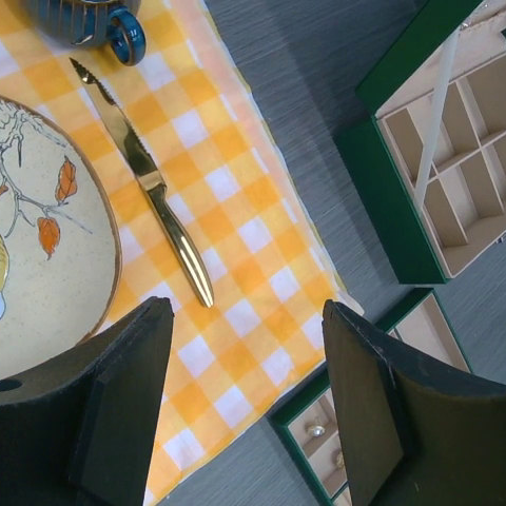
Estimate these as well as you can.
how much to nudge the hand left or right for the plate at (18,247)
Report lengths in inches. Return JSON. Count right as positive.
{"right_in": -6.2}
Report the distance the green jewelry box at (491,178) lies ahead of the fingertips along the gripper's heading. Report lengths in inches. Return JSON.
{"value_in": 10.9}
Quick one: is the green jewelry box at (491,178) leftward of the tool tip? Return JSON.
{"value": false}
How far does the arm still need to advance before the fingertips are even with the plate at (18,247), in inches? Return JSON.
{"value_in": 4.0}
